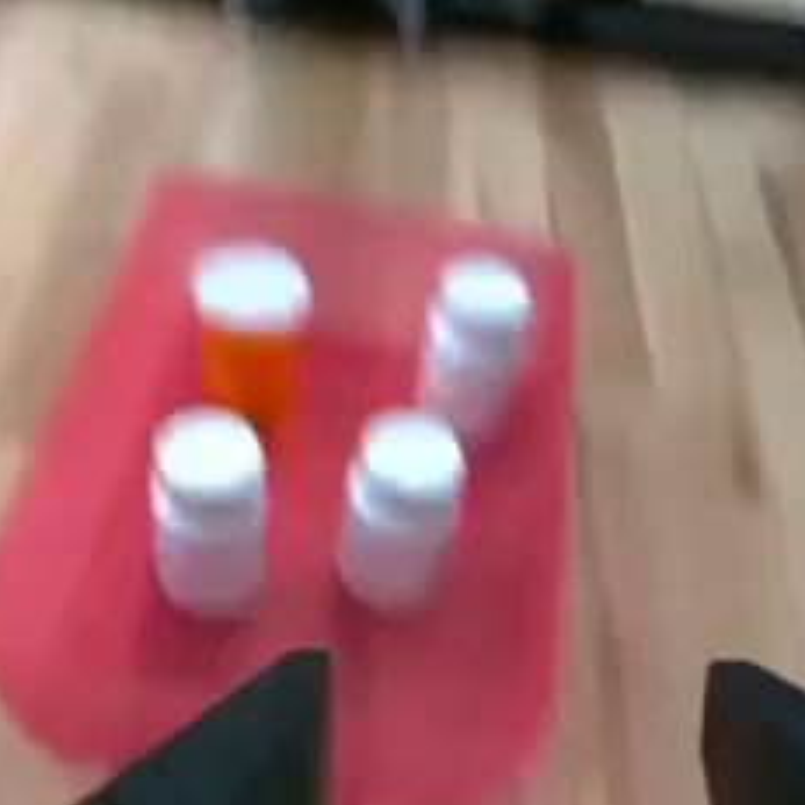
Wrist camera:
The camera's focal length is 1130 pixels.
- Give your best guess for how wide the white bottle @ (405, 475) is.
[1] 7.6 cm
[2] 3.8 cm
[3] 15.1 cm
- [2] 3.8 cm
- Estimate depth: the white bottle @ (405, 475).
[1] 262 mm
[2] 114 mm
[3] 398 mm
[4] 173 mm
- [3] 398 mm
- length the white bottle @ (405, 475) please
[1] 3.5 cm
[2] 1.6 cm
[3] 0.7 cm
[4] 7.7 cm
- [4] 7.7 cm
